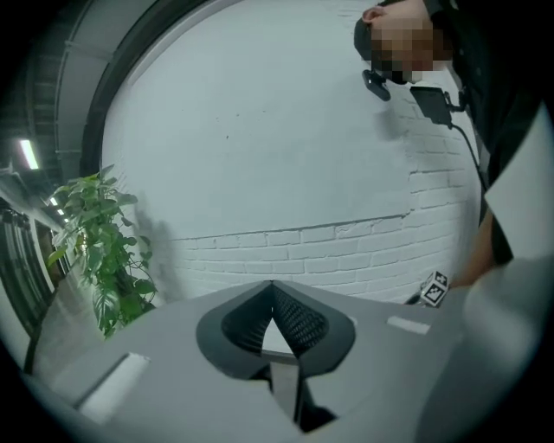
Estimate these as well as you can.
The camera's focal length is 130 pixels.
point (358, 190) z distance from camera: 363mm.
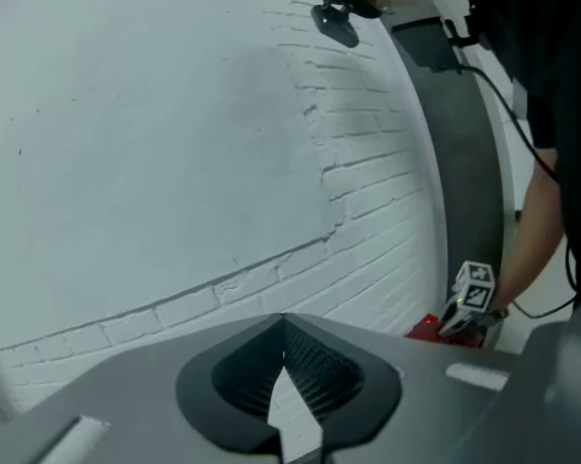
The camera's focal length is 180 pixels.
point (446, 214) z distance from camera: 543mm.
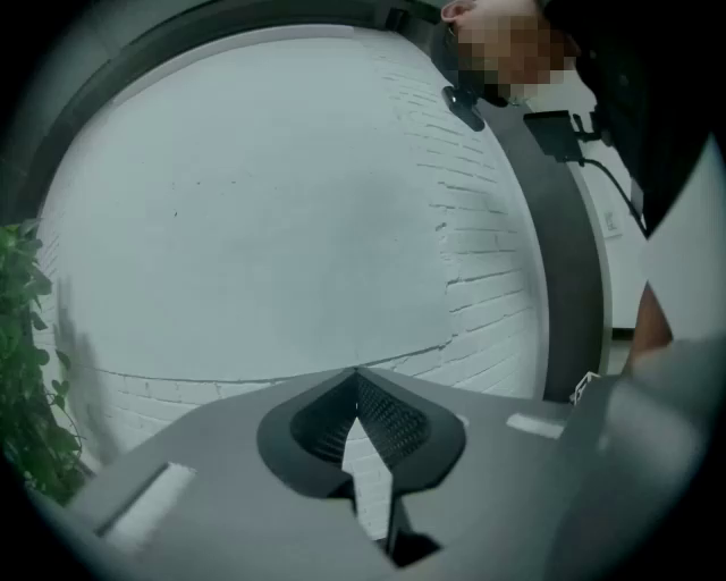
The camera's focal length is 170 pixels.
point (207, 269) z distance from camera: 280mm.
